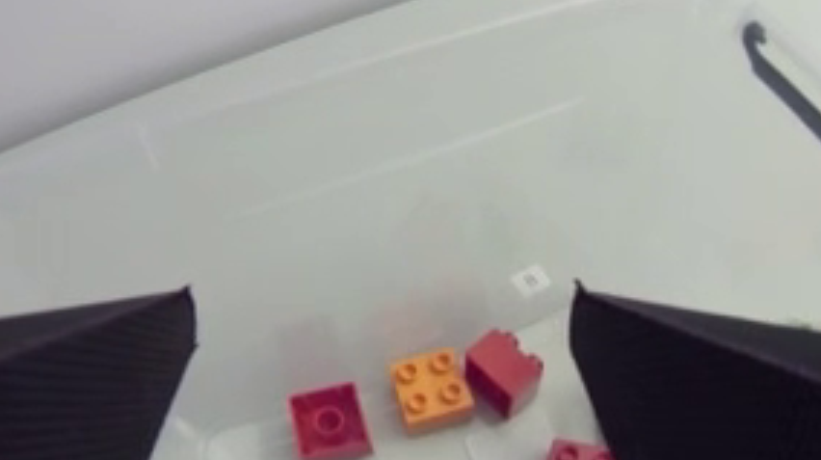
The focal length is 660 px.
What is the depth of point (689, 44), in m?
0.23
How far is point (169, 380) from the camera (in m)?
0.09
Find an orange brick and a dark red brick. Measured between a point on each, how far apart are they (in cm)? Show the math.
Orange brick: at (429, 386), depth ≈ 28.3 cm
Dark red brick: at (501, 374), depth ≈ 27.4 cm
Gap in the image plane ≈ 3.3 cm
Depth gap = 28.3 - 27.4 = 0.9 cm
Total distance = √(gap in the image plane² + depth gap²) = √(3.3² + 0.9²) = 3.4 cm
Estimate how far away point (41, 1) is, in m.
0.41
